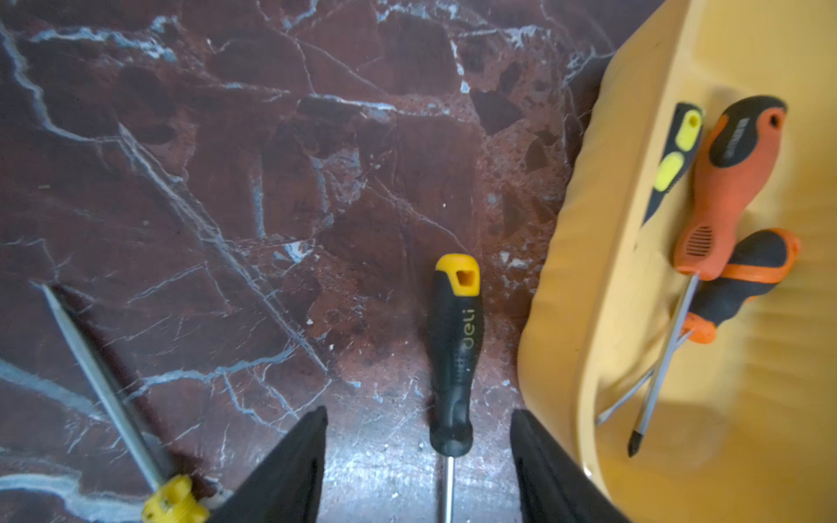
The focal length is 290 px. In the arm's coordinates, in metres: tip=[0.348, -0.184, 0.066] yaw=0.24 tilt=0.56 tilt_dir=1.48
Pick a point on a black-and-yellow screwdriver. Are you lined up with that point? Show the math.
Black-and-yellow screwdriver: at (454, 349)
Where the gripper would land: (395, 372)
Gap right in the image ≈ 0.022 m
Gap up in the image ≈ 0.016 m
Image right, in the arm's axes = (cos(yaw), sin(yaw)) = (cos(0.24), sin(0.24)) = (0.971, 0.238)
Image up, in the arm's axes = (-sin(yaw), cos(yaw)) = (-0.238, 0.971)
Move = gap right × image right + gap up × image up = 0.022 × (0.971, 0.238) + 0.016 × (-0.238, 0.971) = (0.018, 0.021) m
New position = tip + move = (0.348, -0.184) + (0.018, 0.021) = (0.366, -0.163) m
Distance to move = √(0.018² + 0.021²) = 0.028 m
Lined up (within 0.02 m)? 0.028 ≥ 0.02, so no
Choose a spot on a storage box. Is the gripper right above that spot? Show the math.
Storage box: at (589, 272)
Where the gripper would land: (395, 372)
Gap right in the image ≈ 0.067 m
Gap up in the image ≈ 0.046 m
Image right, in the arm's axes = (cos(yaw), sin(yaw)) = (cos(0.24), sin(0.24)) = (0.971, 0.238)
Image up, in the arm's axes = (-sin(yaw), cos(yaw)) = (-0.238, 0.971)
Move = gap right × image right + gap up × image up = 0.067 × (0.971, 0.238) + 0.046 × (-0.238, 0.971) = (0.054, 0.061) m
New position = tip + move = (0.348, -0.184) + (0.054, 0.061) = (0.402, -0.123) m
Distance to move = √(0.054² + 0.061²) = 0.081 m
Lined up (within 0.02 m)? 0.081 ≥ 0.02, so no
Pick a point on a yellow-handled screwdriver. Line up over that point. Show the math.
Yellow-handled screwdriver: at (175, 500)
Where the gripper would land: (395, 372)
Gap right in the image ≈ -0.092 m
Gap up in the image ≈ -0.039 m
Image right, in the arm's axes = (cos(yaw), sin(yaw)) = (cos(0.24), sin(0.24)) = (0.971, 0.238)
Image up, in the arm's axes = (-sin(yaw), cos(yaw)) = (-0.238, 0.971)
Move = gap right × image right + gap up × image up = -0.092 × (0.971, 0.238) + (-0.039) × (-0.238, 0.971) = (-0.080, -0.060) m
New position = tip + move = (0.348, -0.184) + (-0.080, -0.060) = (0.268, -0.244) m
Distance to move = √((-0.080)² + (-0.060)²) = 0.100 m
Lined up to begin with (within 0.02 m)? 0.100 ≥ 0.02, so no
